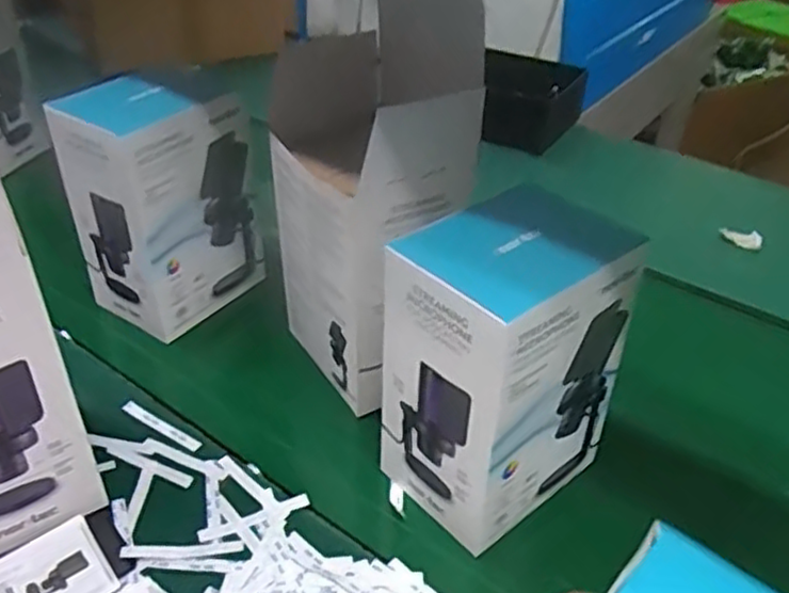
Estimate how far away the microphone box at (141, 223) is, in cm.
76.7
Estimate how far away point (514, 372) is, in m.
0.511
